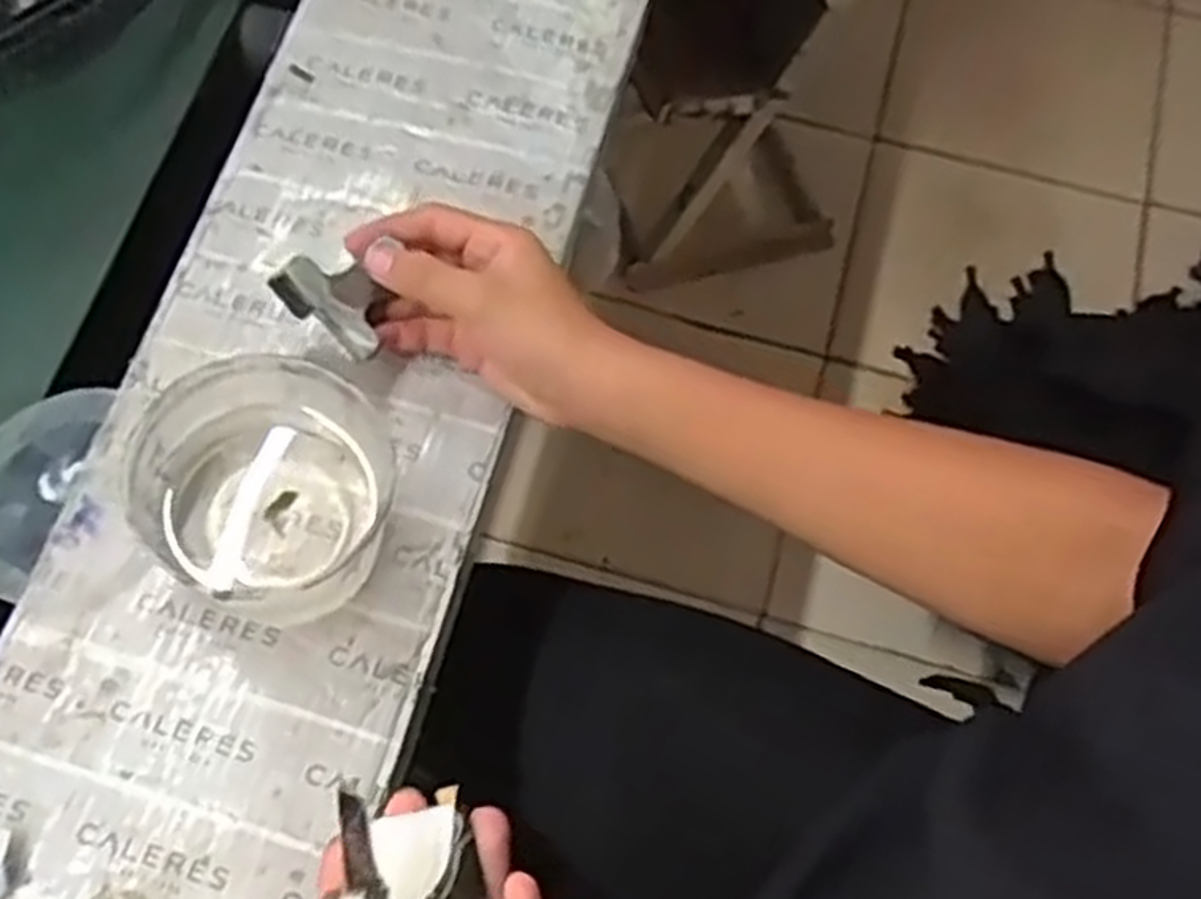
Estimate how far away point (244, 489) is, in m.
0.504
